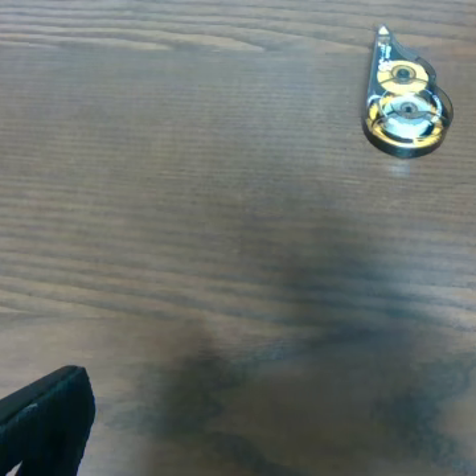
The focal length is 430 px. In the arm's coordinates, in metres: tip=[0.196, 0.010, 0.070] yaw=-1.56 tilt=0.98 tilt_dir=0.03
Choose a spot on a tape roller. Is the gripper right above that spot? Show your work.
Tape roller: pixel (407, 117)
Where the gripper would land: (287, 431)
Error right in the image: about 0.063 m
Error up in the image: about 0.152 m
Image right, in the arm's axes = (cos(yaw), sin(yaw)) = (cos(-1.56), sin(-1.56)) = (0.011, -1.000)
Image up, in the arm's axes = (-sin(yaw), cos(yaw)) = (1.000, 0.011)
Move = error right * image right + error up * image up = 0.063 * (0.011, -1.000) + 0.152 * (1.000, 0.011) = (0.153, -0.061) m
Target = tip + move = (0.196, 0.010) + (0.153, -0.061) = (0.349, -0.051) m
Length of the move = sqrt(0.153^2 + (-0.061)^2) = 0.165 m
Lined up (within 0.02 m)? 0.165 >= 0.02, so no
